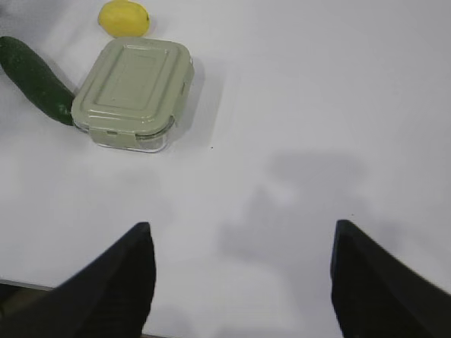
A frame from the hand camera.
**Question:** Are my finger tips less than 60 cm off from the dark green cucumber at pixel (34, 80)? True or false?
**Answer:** True.

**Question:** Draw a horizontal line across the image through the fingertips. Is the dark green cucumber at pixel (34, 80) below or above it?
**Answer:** Above.

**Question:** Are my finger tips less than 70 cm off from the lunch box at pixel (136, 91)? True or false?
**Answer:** True.

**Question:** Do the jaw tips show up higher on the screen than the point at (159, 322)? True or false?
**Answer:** True.

